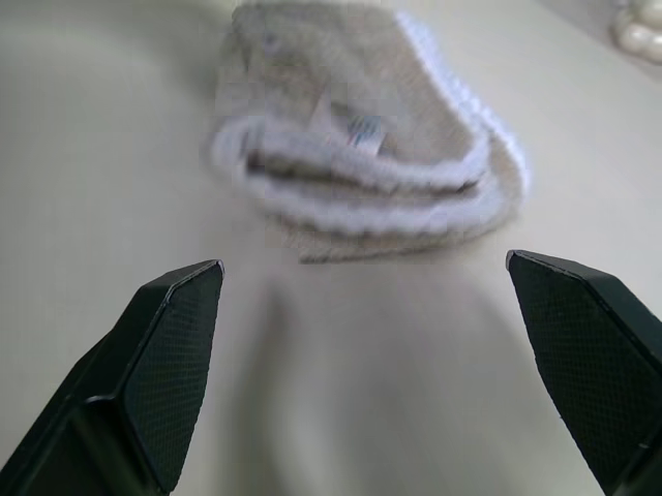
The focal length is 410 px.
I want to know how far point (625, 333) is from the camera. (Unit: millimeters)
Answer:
The camera is separated from point (625, 333) by 62 mm.
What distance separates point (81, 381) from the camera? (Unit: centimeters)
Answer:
The range from the camera to point (81, 381) is 5.8 cm.
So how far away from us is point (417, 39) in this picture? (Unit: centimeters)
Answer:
The camera is separated from point (417, 39) by 21.3 cm.
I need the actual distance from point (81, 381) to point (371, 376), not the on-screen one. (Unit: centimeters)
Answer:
The estimated distance from point (371, 376) to point (81, 381) is 8.5 cm.
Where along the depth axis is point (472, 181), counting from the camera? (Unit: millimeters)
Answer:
Point (472, 181) lies at roughly 178 mm from the camera.
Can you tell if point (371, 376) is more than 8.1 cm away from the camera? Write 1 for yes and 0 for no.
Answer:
1
